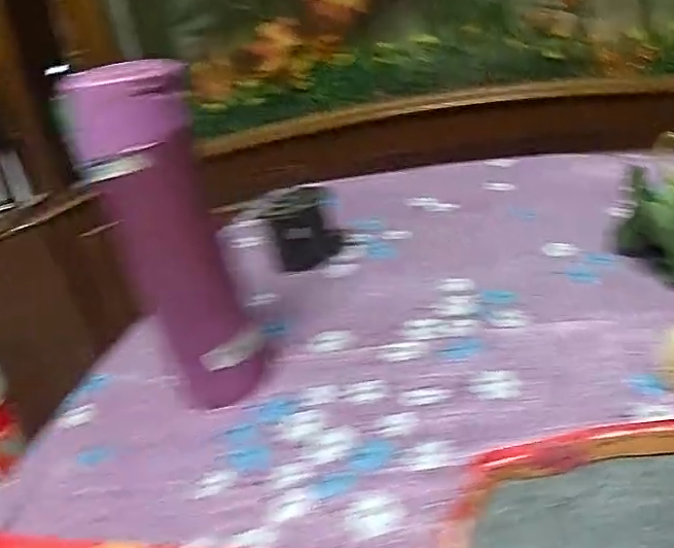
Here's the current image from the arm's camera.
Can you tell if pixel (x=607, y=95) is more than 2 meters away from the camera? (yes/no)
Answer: No
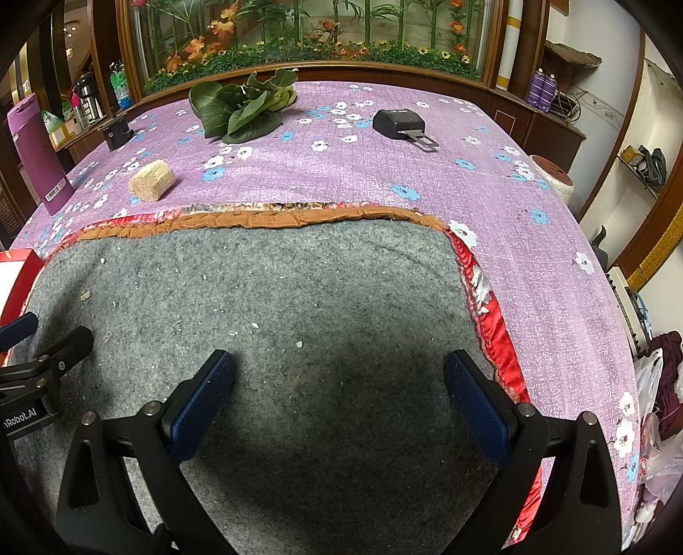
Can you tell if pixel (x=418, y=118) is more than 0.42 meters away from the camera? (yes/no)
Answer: No
